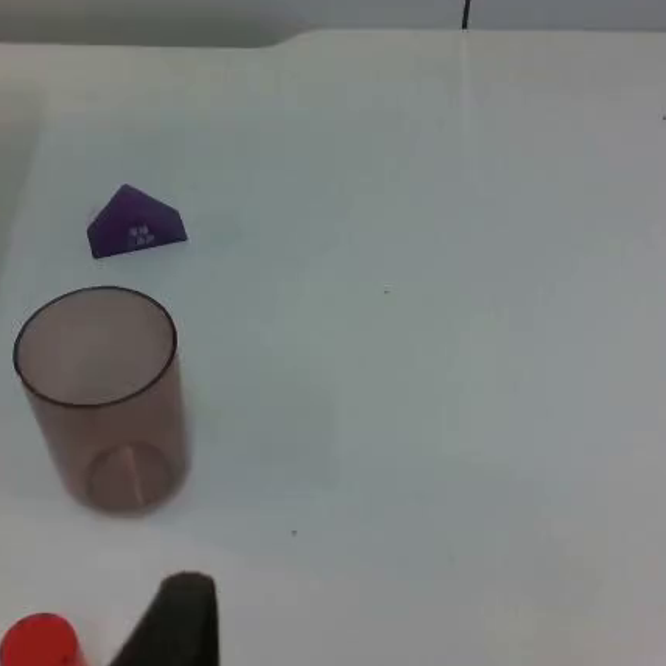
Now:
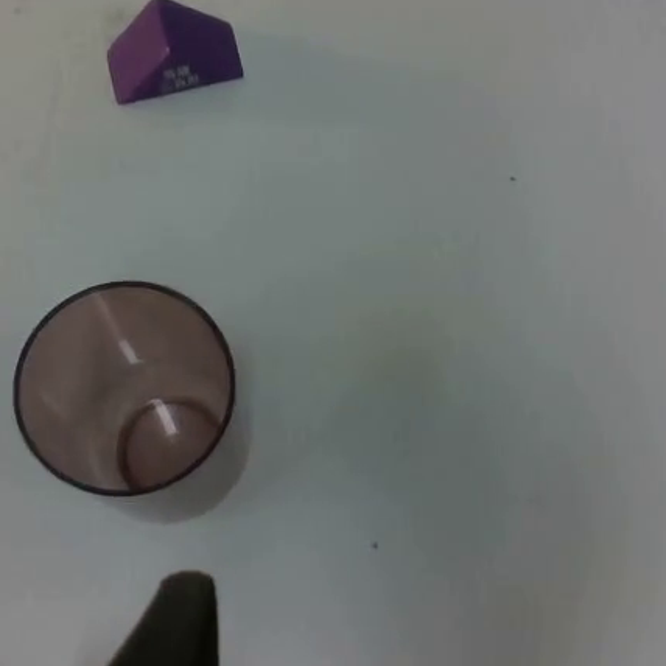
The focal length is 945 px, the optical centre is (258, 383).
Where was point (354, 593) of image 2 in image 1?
[283, 569]
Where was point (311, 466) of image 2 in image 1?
[245, 481]
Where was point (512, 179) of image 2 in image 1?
[389, 295]
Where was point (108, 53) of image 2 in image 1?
[88, 230]
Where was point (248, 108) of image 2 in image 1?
[191, 258]
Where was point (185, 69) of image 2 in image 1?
[145, 229]
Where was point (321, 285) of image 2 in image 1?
[249, 362]
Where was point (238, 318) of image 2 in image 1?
[185, 385]
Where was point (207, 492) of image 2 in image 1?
[160, 473]
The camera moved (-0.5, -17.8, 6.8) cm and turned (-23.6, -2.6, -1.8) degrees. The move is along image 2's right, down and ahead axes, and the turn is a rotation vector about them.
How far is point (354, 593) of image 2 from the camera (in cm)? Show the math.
Match in image 1: (283, 569)
Lens distortion: small
Without the rotation = (283, 569) rotated by (23.6, 2.6, 1.8) degrees = (327, 175)
Parallax in y = 175 - 593 = -418 px
Pixels from centre = 175 - 383 = -208 px
Depth = (focal length * move down - pixels from centre * move ahead) / parallax = (945 * (-17.8) - (-208) * 6.8) / (-418) = (-16821 - (-1414.4)) / (-418) = -15406.6 / (-418) = 36.9 cm
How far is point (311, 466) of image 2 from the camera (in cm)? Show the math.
Match in image 1: (245, 481)
Lens distortion: small
Without the rotation = (245, 481) rotated by (23.6, 2.6, 1.8) degrees = (292, 82)
Parallax in y = 82 - 466 = -384 px
Pixels from centre = 82 - 383 = -301 px
Depth = (focal length * move down - pixels from centre * move ahead) / parallax = (945 * (-17.8) - (-301) * 6.8) / (-384) = (-16821 - (-2046.8)) / (-384) = -14774.2 / (-384) = 38.5 cm
